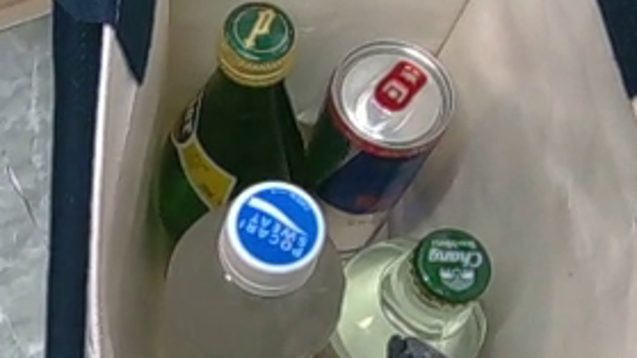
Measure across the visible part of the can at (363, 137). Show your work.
Actual size ≈ 5.1 cm
Edge pixels: (322, 109), (417, 174)
Size in pixels = sqrt((417 - 322)^2 + (174 - 109)^2) = 115 px
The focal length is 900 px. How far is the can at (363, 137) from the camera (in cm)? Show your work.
Depth = focal length * actual size / size in pixels = 900 * 5.1 / 115 = 39.9 cm
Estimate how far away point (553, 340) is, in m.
0.32
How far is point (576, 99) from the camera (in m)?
0.30
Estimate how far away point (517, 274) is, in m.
0.35
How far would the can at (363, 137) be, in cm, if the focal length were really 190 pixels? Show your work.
Depth = focal length * actual size / size in pixels = 190 * 5.1 / 115 = 8.4 cm
